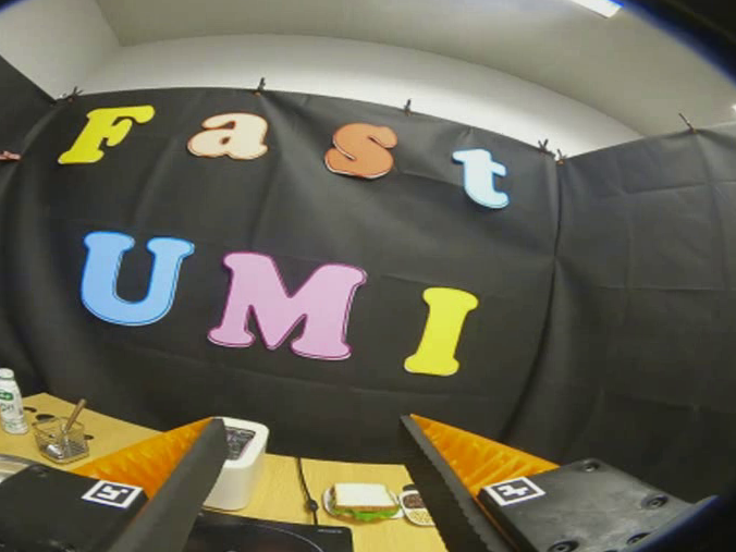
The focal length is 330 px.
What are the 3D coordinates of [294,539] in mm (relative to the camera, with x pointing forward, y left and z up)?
(309, 82, -426)

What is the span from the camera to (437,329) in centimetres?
80.0

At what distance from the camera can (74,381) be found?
0.60 meters

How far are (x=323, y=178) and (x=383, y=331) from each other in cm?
45.3

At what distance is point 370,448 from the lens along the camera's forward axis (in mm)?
737

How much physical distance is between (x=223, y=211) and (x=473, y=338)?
2.379 ft

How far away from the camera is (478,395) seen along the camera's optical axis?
0.80 m

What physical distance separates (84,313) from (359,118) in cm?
99.3

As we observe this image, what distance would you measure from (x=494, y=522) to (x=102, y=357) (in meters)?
0.94

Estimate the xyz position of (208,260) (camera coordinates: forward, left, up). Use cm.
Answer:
(72.0, 37.5, 4.8)

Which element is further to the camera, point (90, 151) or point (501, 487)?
point (90, 151)

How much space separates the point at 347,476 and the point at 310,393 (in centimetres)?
24.7

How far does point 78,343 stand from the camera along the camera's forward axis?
0.62 metres

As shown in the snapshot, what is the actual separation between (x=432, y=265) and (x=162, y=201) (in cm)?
71.8

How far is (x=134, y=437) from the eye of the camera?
1.746 ft

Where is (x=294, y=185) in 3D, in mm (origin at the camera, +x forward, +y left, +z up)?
(780, 174, 259)

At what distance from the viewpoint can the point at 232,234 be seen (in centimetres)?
73.8

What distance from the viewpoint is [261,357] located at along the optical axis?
715 mm

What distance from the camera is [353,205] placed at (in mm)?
800

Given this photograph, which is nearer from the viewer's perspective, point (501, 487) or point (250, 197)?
point (501, 487)

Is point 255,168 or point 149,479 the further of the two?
point 255,168
